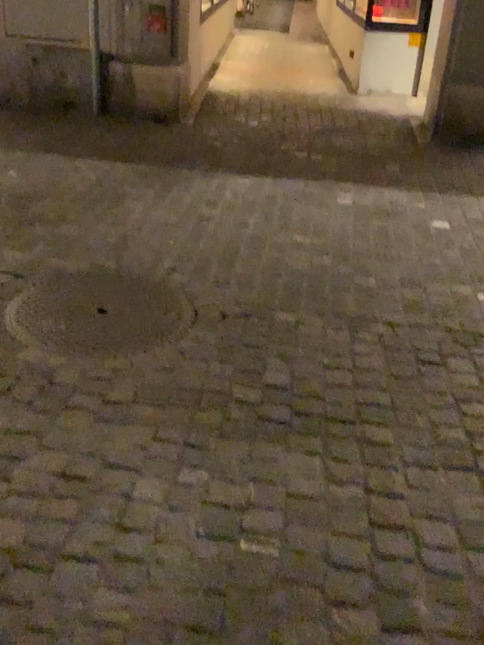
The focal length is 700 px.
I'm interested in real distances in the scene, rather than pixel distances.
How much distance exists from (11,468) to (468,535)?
1.18 metres

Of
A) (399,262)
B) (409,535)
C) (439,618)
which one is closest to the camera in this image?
(439,618)

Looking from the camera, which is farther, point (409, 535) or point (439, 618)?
point (409, 535)

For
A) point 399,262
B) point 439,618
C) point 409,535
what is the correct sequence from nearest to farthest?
1. point 439,618
2. point 409,535
3. point 399,262

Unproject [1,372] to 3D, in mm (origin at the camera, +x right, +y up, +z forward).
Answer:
(-782, -162, 2283)

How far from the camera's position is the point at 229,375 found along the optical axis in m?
2.38

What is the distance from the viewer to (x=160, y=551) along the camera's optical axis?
166 centimetres

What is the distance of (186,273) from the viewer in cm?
313

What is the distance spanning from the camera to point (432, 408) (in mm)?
2304

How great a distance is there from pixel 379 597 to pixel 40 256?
219 cm

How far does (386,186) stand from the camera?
4.42 m

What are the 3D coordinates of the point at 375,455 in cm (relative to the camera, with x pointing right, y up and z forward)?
(39, -38, 206)

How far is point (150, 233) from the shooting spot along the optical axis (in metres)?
3.51

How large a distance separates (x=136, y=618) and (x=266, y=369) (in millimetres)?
1095

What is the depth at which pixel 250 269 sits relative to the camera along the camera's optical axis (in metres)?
3.20

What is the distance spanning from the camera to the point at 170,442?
2.03 m

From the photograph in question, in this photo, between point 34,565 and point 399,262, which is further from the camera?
point 399,262

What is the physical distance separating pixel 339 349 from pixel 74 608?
1.41 m

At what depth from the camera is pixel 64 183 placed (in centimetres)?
405

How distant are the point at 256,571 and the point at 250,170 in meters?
3.28

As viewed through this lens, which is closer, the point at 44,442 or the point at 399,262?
the point at 44,442

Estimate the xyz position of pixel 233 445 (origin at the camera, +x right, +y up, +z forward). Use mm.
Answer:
(-25, -353, 2047)

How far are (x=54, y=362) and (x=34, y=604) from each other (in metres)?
1.00
